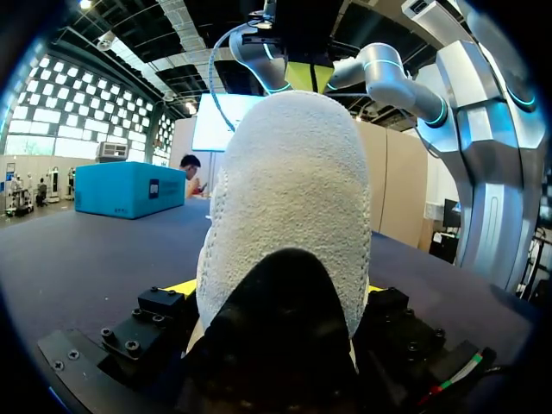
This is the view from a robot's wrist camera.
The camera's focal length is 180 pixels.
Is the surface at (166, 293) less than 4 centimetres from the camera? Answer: nope
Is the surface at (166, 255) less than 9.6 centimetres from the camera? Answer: nope
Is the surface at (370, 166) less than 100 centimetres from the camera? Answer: nope
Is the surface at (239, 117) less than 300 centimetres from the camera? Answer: yep
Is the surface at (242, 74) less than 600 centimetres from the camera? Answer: yep
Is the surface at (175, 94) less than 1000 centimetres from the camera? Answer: yep
